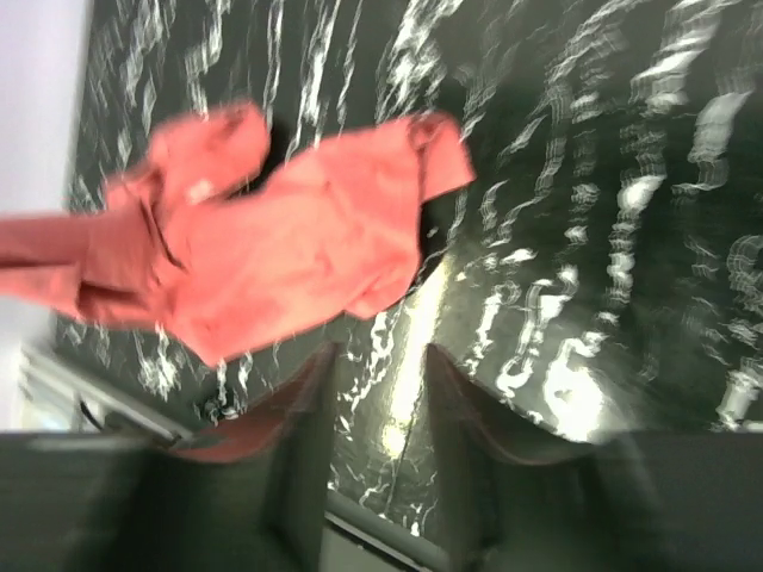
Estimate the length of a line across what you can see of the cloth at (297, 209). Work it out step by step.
True size ≈ 40.1 cm
Edge pixels: (16, 295), (467, 158)
Size in the image = √((467 − 16)² + (295 − 158)²) = 471 px
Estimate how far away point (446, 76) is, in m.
0.413
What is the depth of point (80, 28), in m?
0.632
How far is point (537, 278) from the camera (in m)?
0.390
